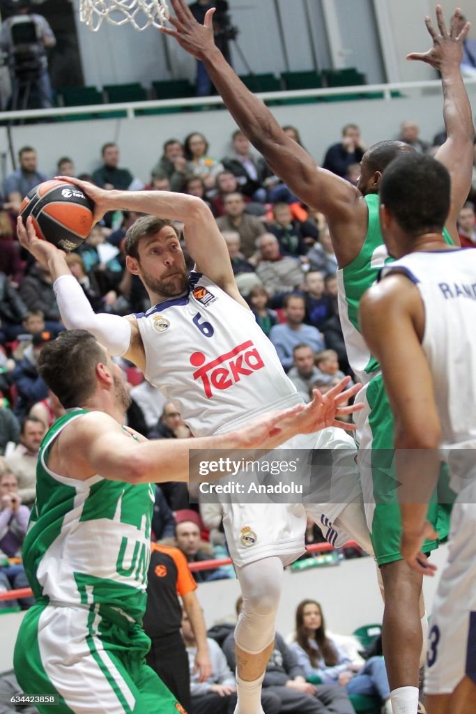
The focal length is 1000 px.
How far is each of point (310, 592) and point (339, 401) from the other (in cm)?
518

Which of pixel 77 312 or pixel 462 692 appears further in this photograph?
pixel 77 312

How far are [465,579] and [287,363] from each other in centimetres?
781

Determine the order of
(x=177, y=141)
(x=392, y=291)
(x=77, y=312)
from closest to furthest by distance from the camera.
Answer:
(x=392, y=291) → (x=77, y=312) → (x=177, y=141)

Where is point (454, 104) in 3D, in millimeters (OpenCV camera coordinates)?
(1055, -1234, 4887)

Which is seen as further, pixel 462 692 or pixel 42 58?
pixel 42 58

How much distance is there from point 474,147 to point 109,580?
40.4 feet

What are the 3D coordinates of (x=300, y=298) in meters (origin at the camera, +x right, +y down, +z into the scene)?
(0.71, -0.66, 11.38)

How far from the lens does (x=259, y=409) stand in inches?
191

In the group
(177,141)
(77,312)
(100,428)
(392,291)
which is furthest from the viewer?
(177,141)

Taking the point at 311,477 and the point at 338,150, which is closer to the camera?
the point at 311,477

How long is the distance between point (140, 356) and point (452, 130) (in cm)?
190

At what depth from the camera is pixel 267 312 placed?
11461mm

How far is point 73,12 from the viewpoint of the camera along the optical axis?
16.3 metres

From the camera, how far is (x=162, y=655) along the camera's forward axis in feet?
22.6

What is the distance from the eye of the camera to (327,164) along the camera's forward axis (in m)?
14.8

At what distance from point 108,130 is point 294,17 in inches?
190

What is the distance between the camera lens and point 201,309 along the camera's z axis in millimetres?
5074

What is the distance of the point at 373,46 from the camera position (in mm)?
17859

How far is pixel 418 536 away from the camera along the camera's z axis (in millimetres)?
3094

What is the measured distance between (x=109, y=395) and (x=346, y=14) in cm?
1529

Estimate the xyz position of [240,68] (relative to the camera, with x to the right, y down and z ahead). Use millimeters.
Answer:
(48, -4951, 17188)

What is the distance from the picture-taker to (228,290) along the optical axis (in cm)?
527
